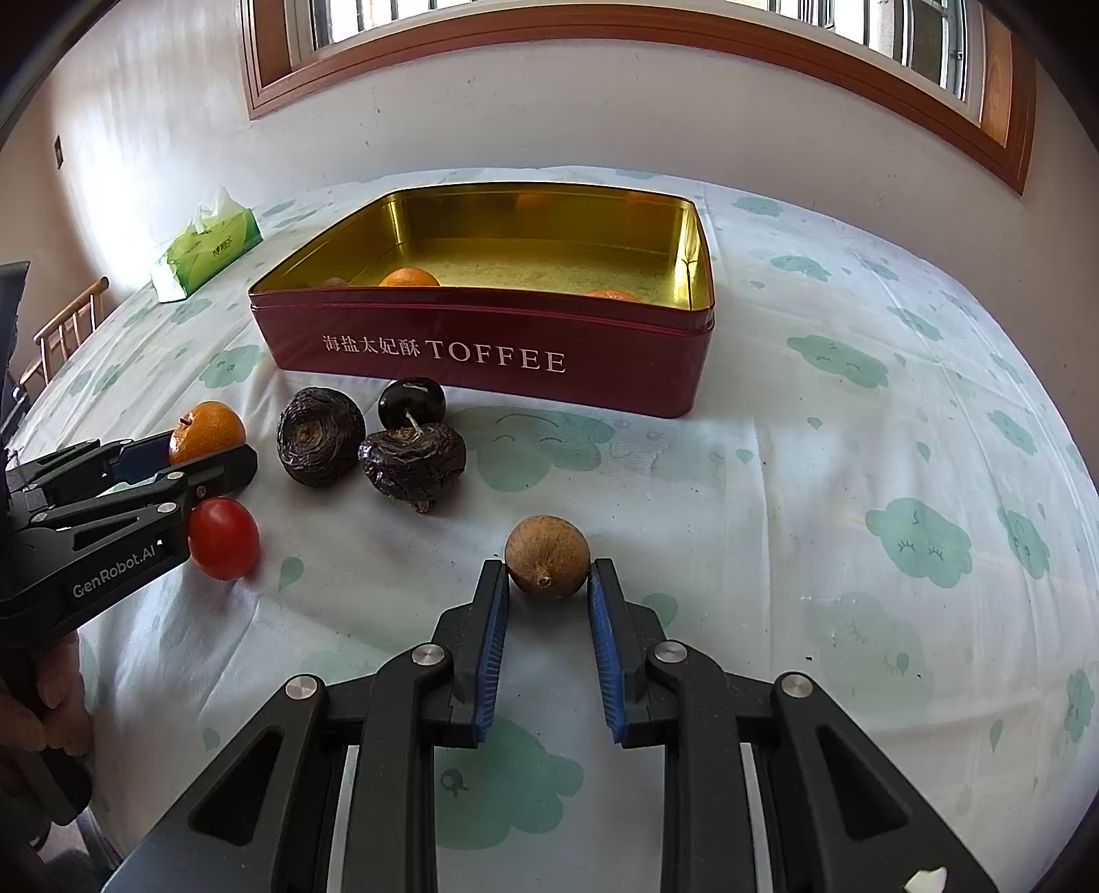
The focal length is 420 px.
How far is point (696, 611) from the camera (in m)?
0.12
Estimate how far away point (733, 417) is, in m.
0.17
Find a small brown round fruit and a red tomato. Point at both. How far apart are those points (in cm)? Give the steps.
Small brown round fruit: pixel (546, 557), depth: about 11.3 cm
Red tomato: pixel (224, 540), depth: about 11.6 cm
Difference in the image plane: about 11.4 cm
Depth difference = 11.6 - 11.3 = 0.3 cm
Straight-line distance = sqrt(difference in the image plane^2 + depth difference^2) = sqrt(11.4^2 + 0.3^2) = 11.4 cm
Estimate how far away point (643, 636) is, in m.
0.09
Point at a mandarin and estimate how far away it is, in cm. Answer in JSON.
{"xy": [207, 426], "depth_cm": 14.1}
